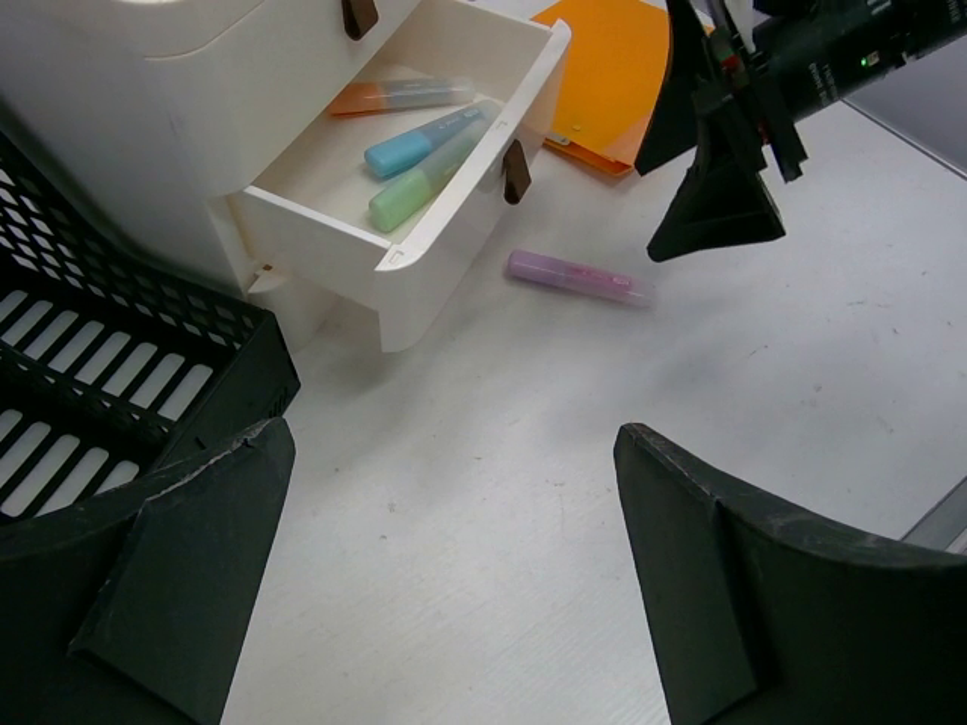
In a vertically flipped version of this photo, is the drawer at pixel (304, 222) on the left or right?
Left
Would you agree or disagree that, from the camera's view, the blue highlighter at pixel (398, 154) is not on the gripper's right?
Agree
